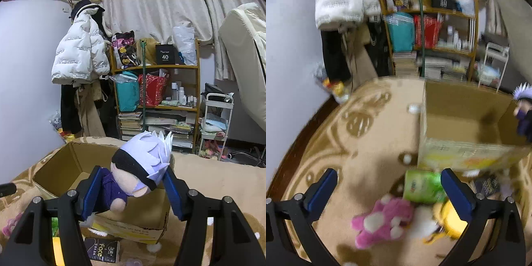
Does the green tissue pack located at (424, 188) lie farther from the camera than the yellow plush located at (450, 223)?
Yes.

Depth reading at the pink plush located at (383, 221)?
Approximately 6.1 inches.

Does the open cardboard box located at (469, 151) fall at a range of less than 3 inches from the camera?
No.

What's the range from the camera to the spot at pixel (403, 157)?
Approximately 10.4 inches.

